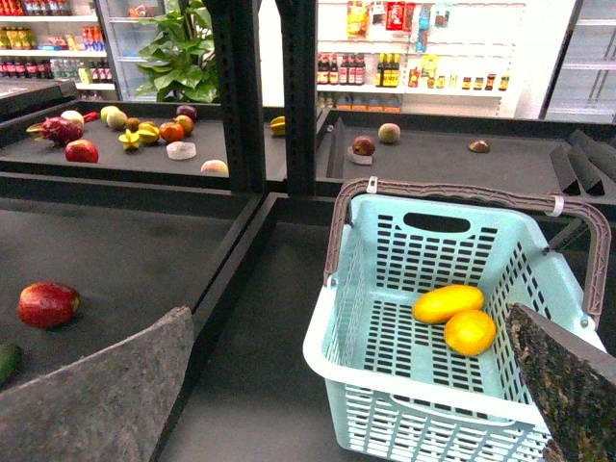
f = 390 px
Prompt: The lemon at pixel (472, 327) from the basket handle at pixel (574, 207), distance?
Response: 24.6 cm

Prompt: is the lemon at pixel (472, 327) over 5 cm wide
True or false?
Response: true

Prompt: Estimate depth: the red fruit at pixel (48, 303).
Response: 63.4 cm

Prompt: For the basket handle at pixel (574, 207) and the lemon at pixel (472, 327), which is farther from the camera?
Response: the lemon

